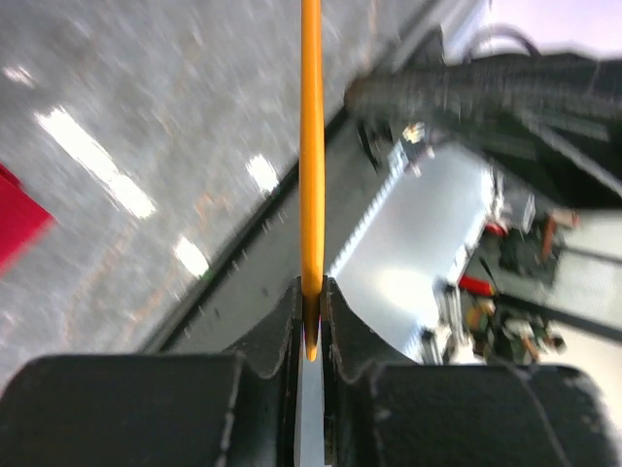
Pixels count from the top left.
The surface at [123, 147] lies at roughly 20.7 cm from the camera.
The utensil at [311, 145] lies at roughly 9.8 cm from the camera.
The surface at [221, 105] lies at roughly 25.0 cm from the camera.
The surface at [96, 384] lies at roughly 3.2 cm from the camera.
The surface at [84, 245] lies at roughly 20.3 cm from the camera.
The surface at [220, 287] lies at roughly 29.1 cm from the camera.
